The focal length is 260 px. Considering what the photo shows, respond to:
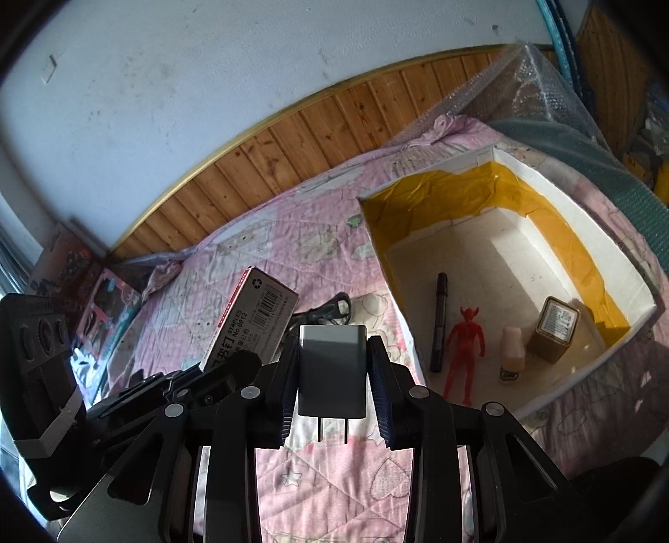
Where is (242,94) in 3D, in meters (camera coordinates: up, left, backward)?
(0.449, 0.218, -0.490)

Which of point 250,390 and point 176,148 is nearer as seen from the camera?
point 250,390

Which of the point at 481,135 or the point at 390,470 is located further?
the point at 481,135

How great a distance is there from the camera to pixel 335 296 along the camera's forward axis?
1.225ft

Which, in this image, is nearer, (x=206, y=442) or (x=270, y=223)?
(x=206, y=442)

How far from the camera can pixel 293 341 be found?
0.115 meters

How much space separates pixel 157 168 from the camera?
59.3cm

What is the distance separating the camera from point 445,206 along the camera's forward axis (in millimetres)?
349

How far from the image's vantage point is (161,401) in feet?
0.407

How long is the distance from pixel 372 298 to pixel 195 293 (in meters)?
0.508

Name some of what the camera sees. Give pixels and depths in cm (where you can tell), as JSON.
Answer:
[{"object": "grey charger", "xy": [332, 371], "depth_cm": 10.6}, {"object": "small tin", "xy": [554, 329]}, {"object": "red figurine", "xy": [464, 351], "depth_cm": 25.2}, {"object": "marker", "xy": [439, 321], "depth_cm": 28.6}]

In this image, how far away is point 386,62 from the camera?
44.9 cm

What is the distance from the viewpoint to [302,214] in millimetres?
613

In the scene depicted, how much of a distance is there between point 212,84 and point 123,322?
782 millimetres

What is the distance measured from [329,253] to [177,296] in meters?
0.521

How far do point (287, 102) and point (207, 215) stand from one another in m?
0.425

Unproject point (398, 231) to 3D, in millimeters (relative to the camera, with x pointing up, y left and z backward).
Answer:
(68, -100, -373)

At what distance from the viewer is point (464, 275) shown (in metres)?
0.319
